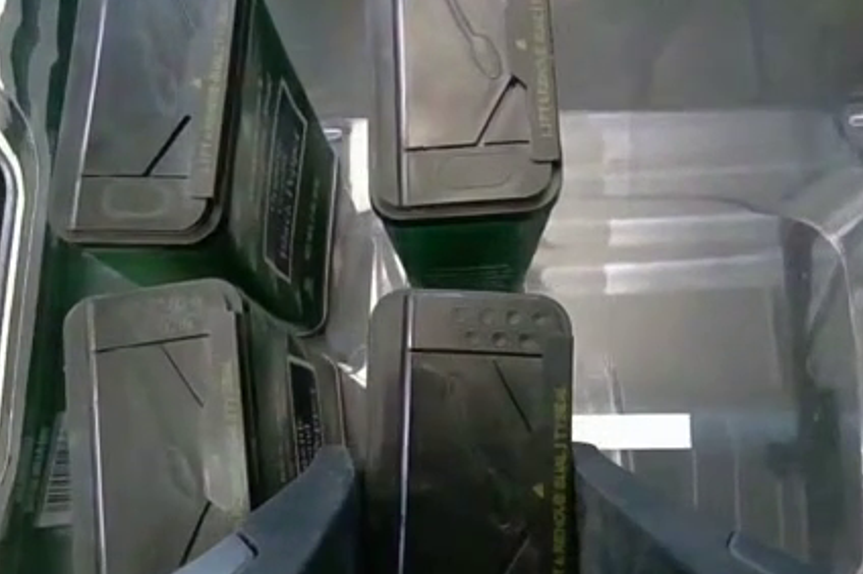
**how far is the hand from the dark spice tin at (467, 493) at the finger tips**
0.016 m

